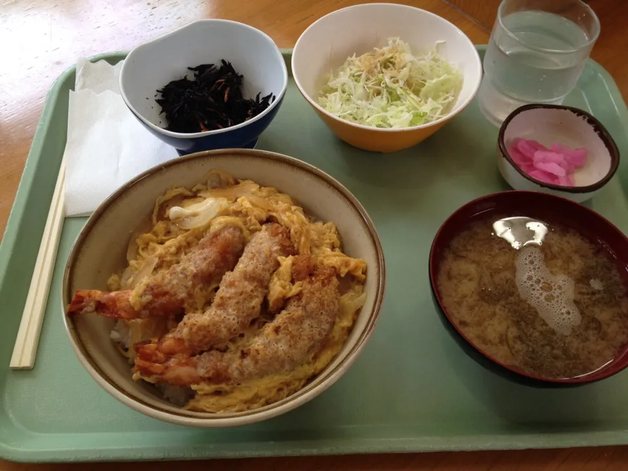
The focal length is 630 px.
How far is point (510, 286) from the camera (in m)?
0.349
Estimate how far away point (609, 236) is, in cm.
35.2
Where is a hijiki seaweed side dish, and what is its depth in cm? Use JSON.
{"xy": [209, 100], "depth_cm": 40.5}
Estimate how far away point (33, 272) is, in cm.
36.8
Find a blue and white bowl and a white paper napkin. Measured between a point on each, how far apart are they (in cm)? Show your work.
Blue and white bowl: at (195, 53), depth ≈ 42.5 cm
White paper napkin: at (103, 139), depth ≈ 41.6 cm
Offset in the image plane ≈ 8.4 cm
Depth offset = 42.5 − 41.6 = 0.9 cm
Total distance = √(offset in the image plane² + depth offset²) = √(8.4² + 0.9²) = 8.4 cm
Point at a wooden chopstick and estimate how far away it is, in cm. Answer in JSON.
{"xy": [40, 280], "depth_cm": 36.3}
